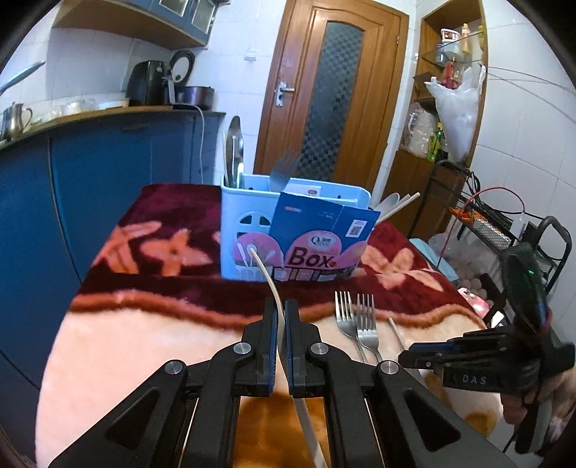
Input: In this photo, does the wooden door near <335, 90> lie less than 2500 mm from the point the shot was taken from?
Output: Yes
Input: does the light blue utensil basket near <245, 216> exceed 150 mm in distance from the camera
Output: Yes
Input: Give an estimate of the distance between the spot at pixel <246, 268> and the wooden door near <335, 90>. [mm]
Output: 1428
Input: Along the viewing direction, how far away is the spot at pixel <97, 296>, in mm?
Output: 180
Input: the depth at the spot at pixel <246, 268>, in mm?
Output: 249
